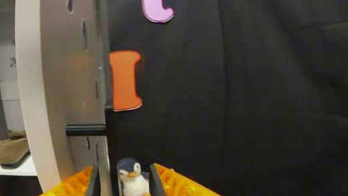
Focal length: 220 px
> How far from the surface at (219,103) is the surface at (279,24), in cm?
42.8 centimetres
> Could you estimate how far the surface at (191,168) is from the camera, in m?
0.901 metres
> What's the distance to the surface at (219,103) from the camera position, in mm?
890 millimetres
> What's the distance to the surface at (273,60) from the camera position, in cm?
73.9 centimetres
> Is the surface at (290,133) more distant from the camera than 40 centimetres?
Yes
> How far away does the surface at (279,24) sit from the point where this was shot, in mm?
687 millimetres
